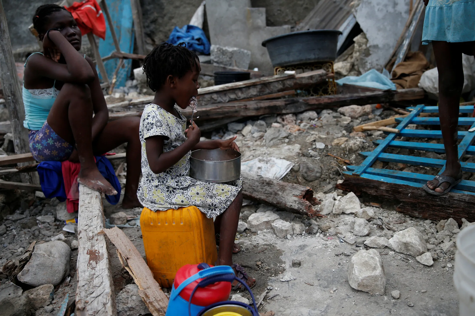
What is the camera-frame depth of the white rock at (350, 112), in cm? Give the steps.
Opposite edges: (337, 109), (362, 114)
True size across the line of sight ≈ 31.4 cm
Size in the image = √((362 - 337)² + (114 - 109)²) = 25 px
Focal length ≈ 350 px
Distance from the camera = focal length · true size / size in the image = 350 · 31.4 / 25 = 439.6 cm
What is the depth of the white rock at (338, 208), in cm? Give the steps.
Opposite edges: (338, 200), (338, 214)
True size across the line of sight ≈ 11.3 cm
Size in the image = 214 - 200 = 14 px
Distance from the camera = focal length · true size / size in the image = 350 · 11.3 / 14 = 282.5 cm
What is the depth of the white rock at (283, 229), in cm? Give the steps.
Opposite edges: (276, 219), (284, 237)
True size across the line of sight ≈ 13.8 cm
Size in the image = √((284 - 276)² + (237 - 219)²) = 20 px
Distance from the camera = focal length · true size / size in the image = 350 · 13.8 / 20 = 241.5 cm
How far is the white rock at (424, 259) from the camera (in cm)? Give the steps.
Opposite edges: (417, 260), (430, 253)
True size across the line of sight ≈ 9.0 cm
Size in the image = √((430 - 417)² + (260 - 253)²) = 15 px
Distance from the camera = focal length · true size / size in the image = 350 · 9.0 / 15 = 210.0 cm
